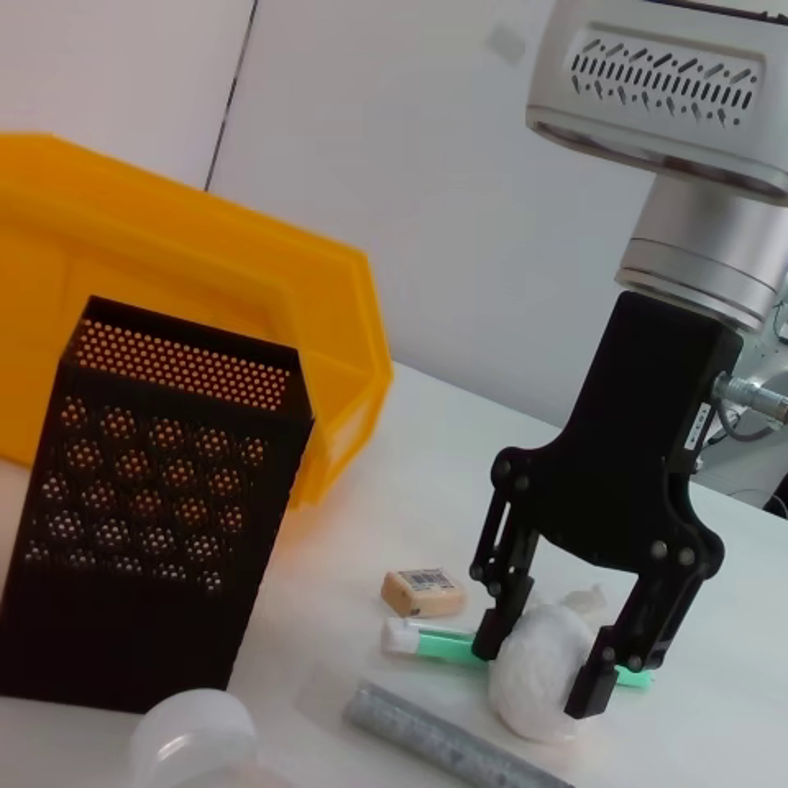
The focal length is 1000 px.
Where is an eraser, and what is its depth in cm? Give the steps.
Location: (422, 593)
Opposite edges: (381, 593), (465, 593)
Apparent size = 465 - 381 = 84 px
Real size ~ 3.6 cm
Depth = focal length * real size / apparent size = 1000 * 3.6 / 84 = 42.9 cm
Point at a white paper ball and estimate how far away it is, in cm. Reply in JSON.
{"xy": [550, 680], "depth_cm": 36.3}
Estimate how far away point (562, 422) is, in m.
0.825
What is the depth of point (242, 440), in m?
0.295
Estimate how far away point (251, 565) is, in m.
0.310
